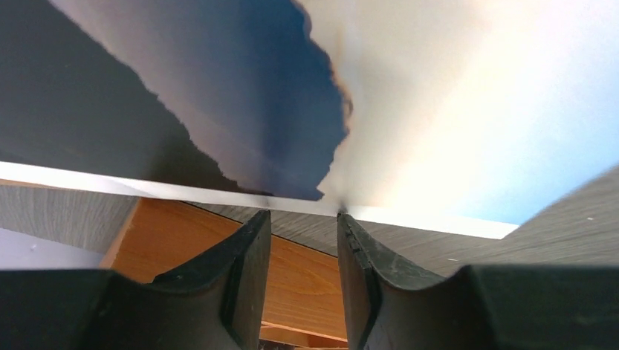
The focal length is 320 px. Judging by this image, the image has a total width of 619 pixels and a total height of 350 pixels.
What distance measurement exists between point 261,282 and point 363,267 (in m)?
0.05

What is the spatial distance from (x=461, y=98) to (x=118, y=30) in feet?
0.29

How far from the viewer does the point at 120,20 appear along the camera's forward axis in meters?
0.07

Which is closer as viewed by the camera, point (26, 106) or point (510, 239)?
point (26, 106)

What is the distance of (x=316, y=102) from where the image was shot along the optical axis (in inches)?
3.64

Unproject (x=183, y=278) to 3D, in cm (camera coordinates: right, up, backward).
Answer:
(-2.8, -2.3, -7.0)

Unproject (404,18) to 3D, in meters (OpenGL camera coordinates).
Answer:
(0.020, 0.034, -0.069)

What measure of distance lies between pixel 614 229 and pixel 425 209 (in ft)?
0.29

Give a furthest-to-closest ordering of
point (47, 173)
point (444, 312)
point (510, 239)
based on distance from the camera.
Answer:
point (510, 239)
point (47, 173)
point (444, 312)

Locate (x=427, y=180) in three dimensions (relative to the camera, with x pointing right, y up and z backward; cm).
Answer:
(4.5, -0.2, -12.3)

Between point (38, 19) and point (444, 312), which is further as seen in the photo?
point (38, 19)

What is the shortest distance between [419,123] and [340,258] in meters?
0.06

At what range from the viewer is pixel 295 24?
7.2 cm

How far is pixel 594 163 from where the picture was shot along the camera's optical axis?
0.350 ft

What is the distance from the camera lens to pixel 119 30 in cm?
7.7

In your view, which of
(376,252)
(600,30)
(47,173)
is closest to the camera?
(600,30)

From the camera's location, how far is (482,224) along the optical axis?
0.497 ft

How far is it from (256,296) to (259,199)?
5.4 cm

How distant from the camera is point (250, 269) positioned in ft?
0.31

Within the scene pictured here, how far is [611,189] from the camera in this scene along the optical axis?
0.12 meters

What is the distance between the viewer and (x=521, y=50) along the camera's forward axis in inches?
2.86

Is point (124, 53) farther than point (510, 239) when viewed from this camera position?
No

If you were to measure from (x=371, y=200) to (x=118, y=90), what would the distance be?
0.10 meters
